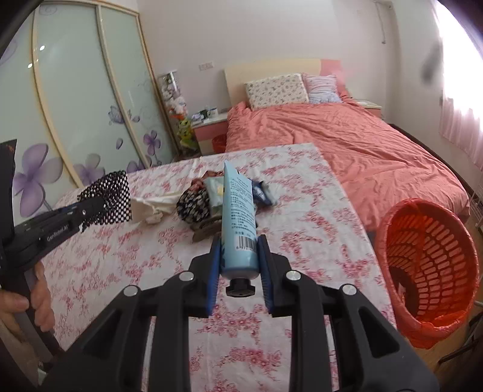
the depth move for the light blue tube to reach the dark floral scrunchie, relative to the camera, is farther
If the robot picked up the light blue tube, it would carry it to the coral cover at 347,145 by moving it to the right in the frame.
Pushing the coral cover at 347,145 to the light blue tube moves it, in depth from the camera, closer
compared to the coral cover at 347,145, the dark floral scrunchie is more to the left in this shot.
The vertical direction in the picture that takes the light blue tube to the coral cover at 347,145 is up.
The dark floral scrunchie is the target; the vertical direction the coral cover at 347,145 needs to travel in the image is down.
